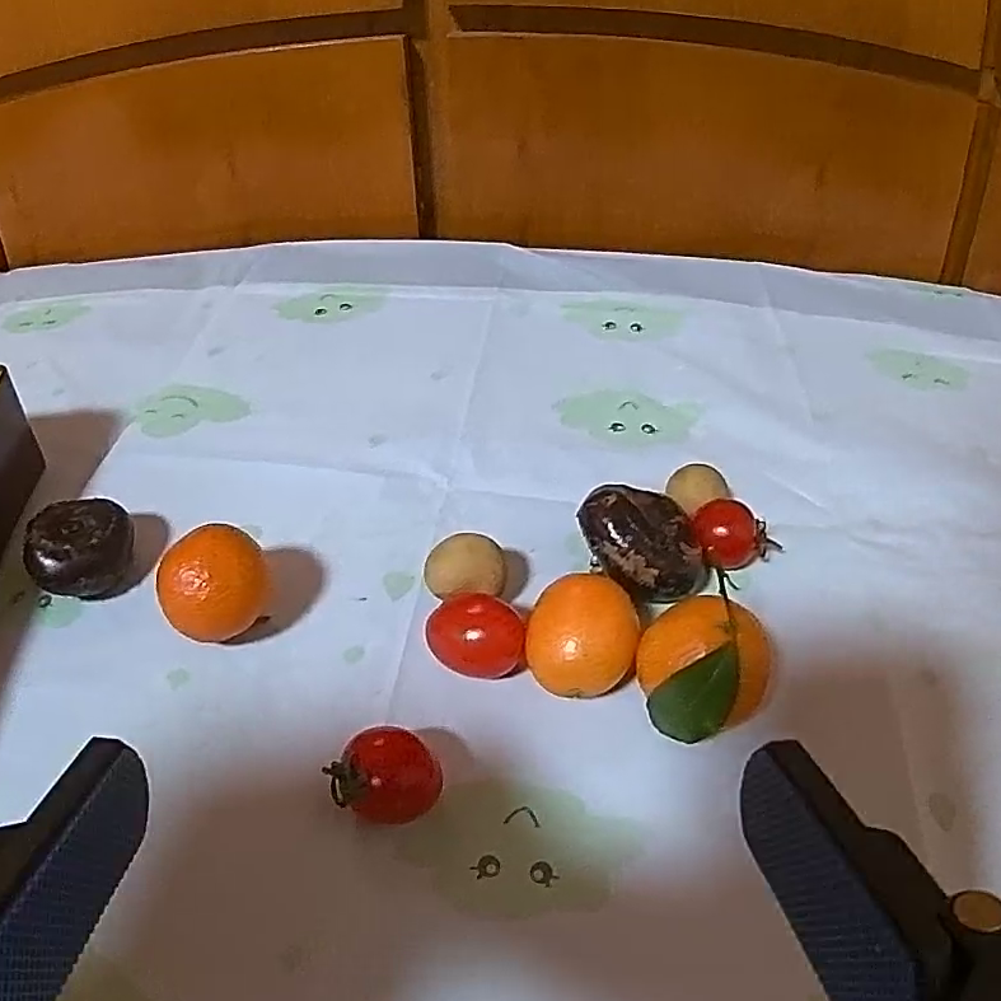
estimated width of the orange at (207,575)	0.04 meters
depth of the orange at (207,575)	0.24 meters
